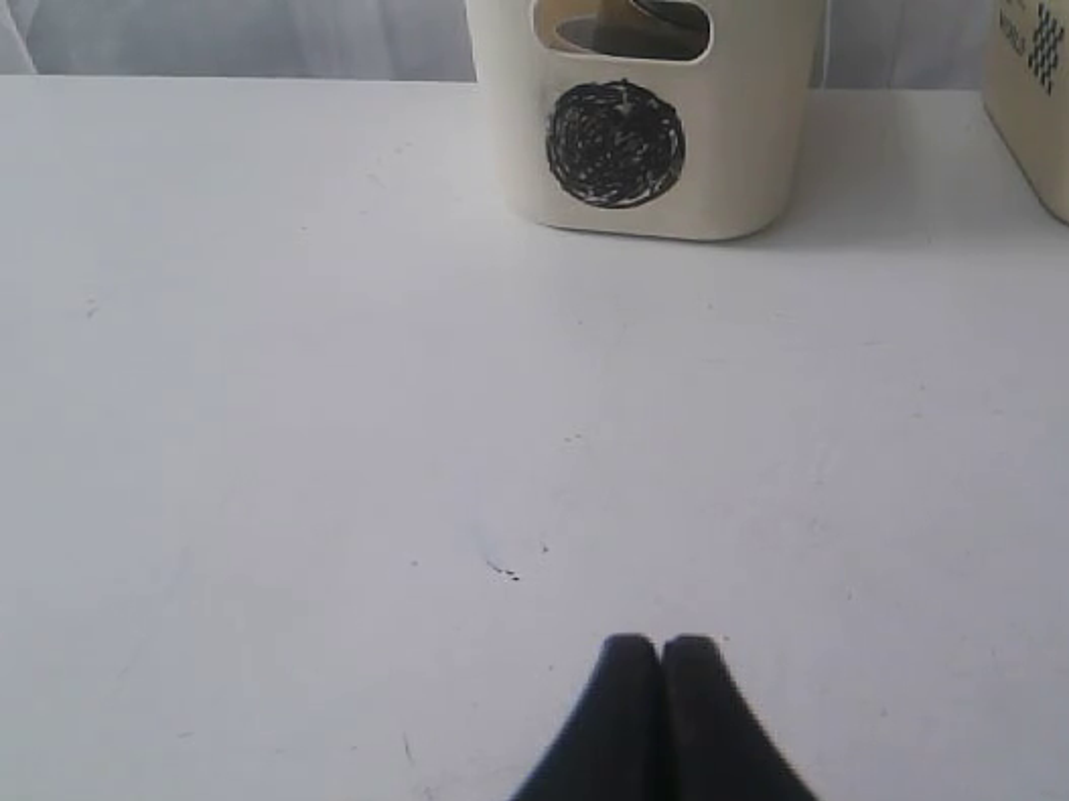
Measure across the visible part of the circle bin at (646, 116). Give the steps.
True size ≈ 14.9 cm
Edges: (489, 119), (802, 119)
Apparent size = 802 − 489 = 313 px
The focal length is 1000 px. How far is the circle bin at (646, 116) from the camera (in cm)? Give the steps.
Distance from the camera = focal length × true size ÷ apparent size = 1000 × 14.9 ÷ 313 = 47.6 cm
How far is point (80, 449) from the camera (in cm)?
37.3
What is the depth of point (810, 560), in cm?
33.5
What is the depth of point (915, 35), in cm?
68.2
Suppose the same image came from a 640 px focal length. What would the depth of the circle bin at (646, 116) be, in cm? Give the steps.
Distance from the camera = focal length × true size ÷ apparent size = 640 × 14.9 ÷ 313 = 30.5 cm
